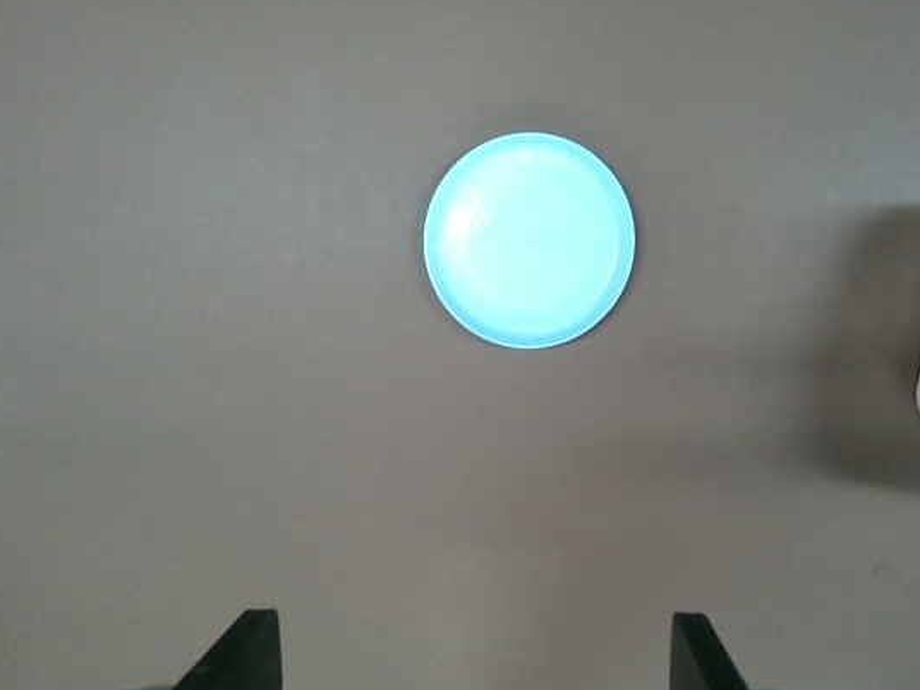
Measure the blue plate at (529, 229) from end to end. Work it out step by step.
Actual span ≈ 18.4 cm
Edges: (529, 134), (529, 347)
Span in the image = 347 − 134 = 213 px
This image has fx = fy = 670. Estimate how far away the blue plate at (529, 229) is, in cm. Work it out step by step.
Depth = focal length × actual span / span in the image = 670 × 18.4 / 213 = 57.9 cm
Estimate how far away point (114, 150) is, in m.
0.602
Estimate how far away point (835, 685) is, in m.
0.671
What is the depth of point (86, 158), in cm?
60.5
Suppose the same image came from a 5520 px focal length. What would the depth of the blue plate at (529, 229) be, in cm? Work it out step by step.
Depth = focal length × actual span / span in the image = 5520 × 18.4 / 213 = 476.8 cm
